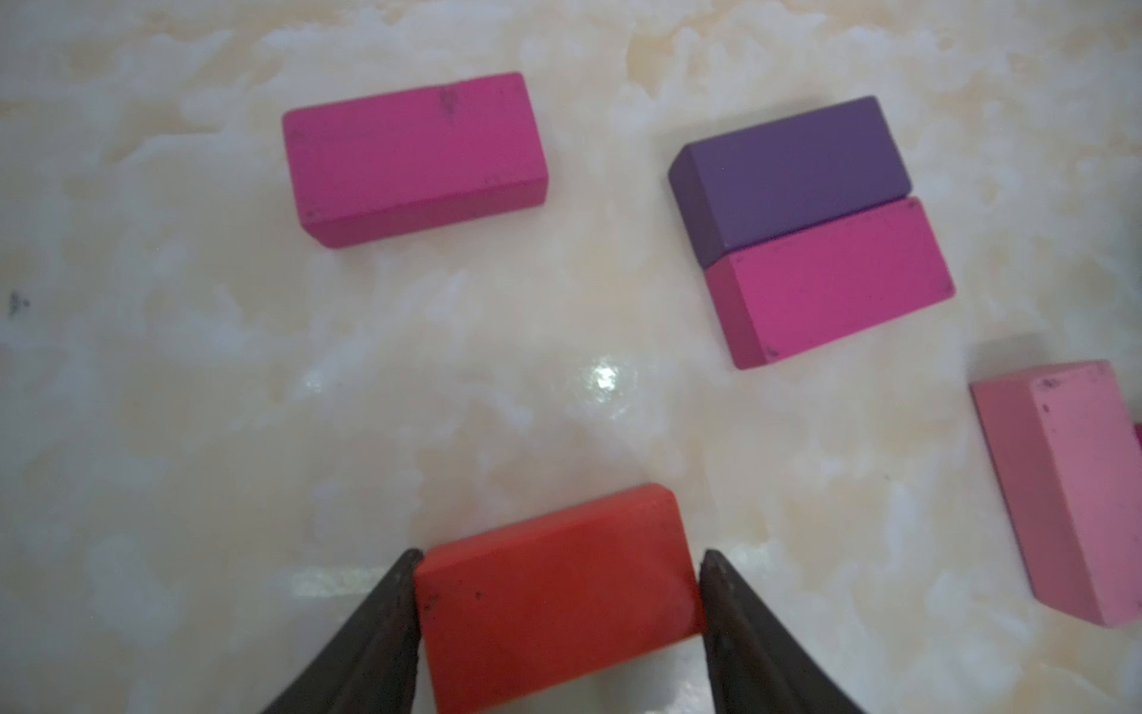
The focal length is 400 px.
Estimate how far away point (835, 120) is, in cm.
11.1
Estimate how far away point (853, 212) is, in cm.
10.8
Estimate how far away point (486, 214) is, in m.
0.11
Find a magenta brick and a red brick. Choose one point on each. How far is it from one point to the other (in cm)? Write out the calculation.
Magenta brick: at (414, 157), depth: about 9.7 cm
Red brick: at (555, 594), depth: about 8.5 cm
Offset in the image plane: about 9.8 cm
Depth offset = 9.7 - 8.5 = 1.2 cm
Straight-line distance = sqrt(offset in the image plane^2 + depth offset^2) = sqrt(9.8^2 + 1.2^2) = 9.9 cm
